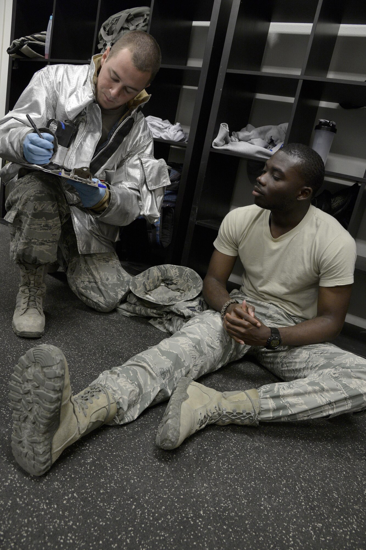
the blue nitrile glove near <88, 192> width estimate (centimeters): 12
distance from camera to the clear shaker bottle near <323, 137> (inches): 97
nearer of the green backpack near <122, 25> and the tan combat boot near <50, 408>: tan combat boot
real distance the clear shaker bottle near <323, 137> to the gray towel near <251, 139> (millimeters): 332
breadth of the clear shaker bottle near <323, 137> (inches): 3
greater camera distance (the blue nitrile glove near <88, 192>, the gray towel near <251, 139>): gray towel
